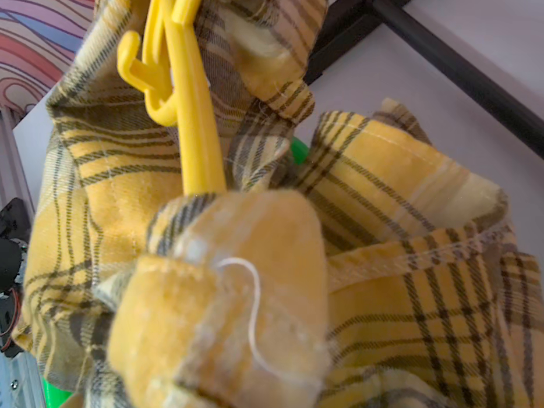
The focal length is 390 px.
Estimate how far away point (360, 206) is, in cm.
18.1
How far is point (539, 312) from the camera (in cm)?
16.8
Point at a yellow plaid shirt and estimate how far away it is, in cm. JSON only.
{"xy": [408, 389], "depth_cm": 8.3}
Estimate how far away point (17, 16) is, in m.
0.63
